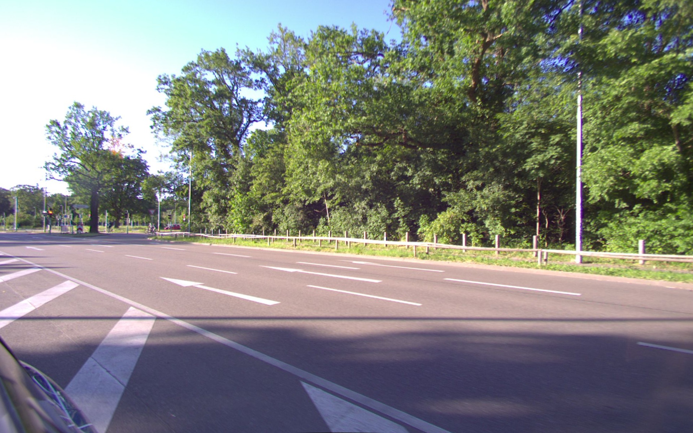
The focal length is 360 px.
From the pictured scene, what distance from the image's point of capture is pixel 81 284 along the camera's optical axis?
28.8 feet

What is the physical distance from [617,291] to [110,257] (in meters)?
17.6

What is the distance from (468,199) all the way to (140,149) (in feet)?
161

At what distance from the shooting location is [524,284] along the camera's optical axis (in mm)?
8868

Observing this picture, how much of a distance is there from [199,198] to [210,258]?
104 feet

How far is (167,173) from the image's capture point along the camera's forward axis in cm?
4470

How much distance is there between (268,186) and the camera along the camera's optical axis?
33.5 m

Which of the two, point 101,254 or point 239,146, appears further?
point 239,146

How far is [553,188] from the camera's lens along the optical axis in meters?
23.2

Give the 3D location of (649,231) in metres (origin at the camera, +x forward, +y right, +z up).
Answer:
(14.16, 12.13, -0.61)

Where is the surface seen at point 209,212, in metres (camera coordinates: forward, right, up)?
(39.04, -14.25, 0.27)

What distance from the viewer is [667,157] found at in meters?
11.2

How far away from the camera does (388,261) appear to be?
15.2 metres

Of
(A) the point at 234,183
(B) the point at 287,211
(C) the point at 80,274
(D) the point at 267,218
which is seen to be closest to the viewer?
(C) the point at 80,274

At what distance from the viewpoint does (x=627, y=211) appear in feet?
48.3

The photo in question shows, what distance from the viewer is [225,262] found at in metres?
13.4

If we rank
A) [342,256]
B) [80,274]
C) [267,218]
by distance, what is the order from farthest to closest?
[267,218] → [342,256] → [80,274]

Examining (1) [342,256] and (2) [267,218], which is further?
(2) [267,218]

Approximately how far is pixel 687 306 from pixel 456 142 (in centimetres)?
1842

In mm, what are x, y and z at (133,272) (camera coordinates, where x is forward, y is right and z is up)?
(10768, -6201, -1651)

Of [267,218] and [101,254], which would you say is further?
[267,218]

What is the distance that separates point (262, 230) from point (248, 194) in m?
8.86

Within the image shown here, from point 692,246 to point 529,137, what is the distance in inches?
277
